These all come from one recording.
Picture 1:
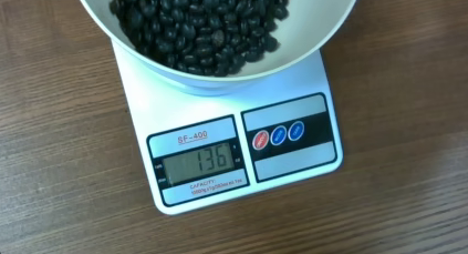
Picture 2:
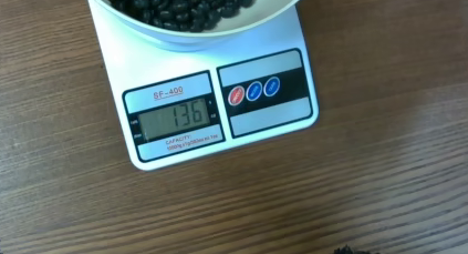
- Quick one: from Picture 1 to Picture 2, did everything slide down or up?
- up
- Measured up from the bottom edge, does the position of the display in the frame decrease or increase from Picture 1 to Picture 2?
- increase
